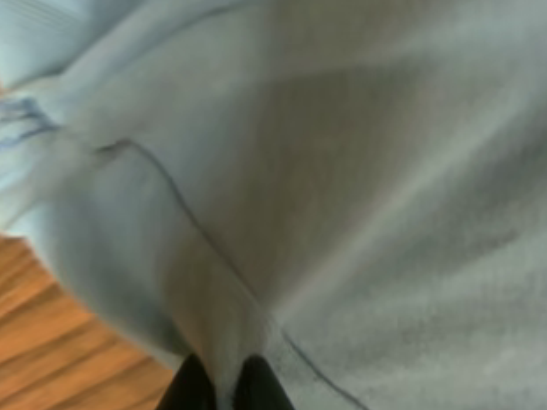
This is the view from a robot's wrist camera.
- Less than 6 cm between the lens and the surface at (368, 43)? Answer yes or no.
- no
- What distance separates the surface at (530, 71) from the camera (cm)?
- 10 cm
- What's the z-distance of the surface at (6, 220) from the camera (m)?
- 0.11 m
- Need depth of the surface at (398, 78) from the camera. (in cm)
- 10 cm
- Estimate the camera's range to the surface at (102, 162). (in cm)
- 11 cm
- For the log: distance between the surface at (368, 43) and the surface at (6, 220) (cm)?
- 8 cm
